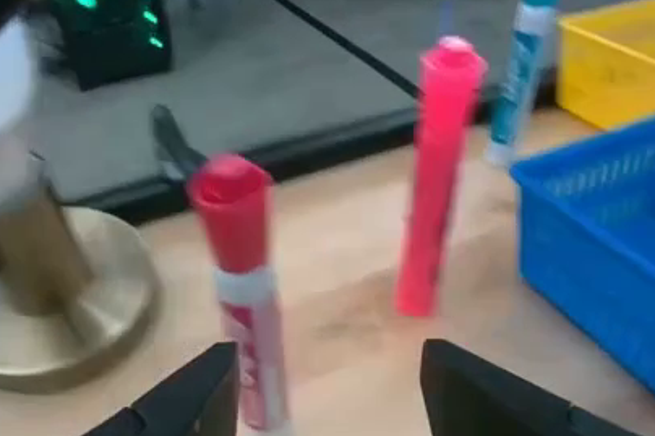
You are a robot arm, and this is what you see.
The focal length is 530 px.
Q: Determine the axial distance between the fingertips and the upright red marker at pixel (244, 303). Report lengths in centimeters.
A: Around 3.2 cm.
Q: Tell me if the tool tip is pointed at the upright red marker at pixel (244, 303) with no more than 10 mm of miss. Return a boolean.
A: False
